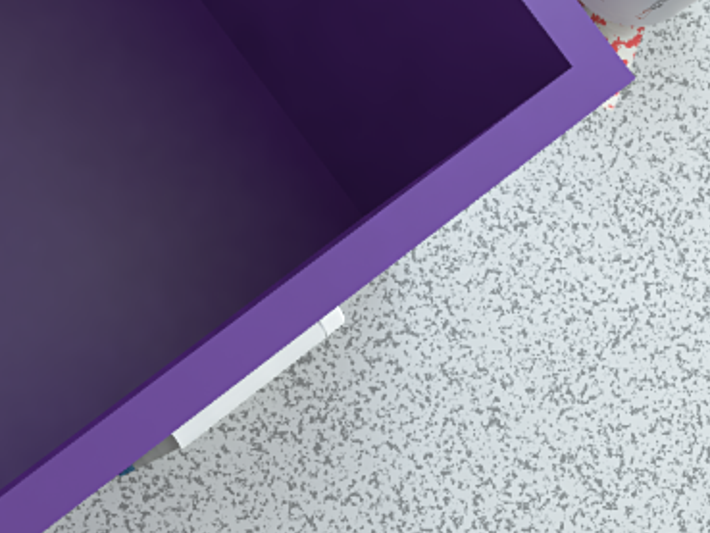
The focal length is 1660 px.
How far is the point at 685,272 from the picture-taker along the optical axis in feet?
2.148

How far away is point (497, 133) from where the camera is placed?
16.05 inches

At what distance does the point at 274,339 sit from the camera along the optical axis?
15.24 inches

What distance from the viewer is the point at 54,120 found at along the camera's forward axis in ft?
1.973

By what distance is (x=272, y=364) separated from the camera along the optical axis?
1.963 feet

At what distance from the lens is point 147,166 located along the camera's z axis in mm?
607

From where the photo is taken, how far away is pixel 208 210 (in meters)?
0.610

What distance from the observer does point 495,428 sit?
627mm
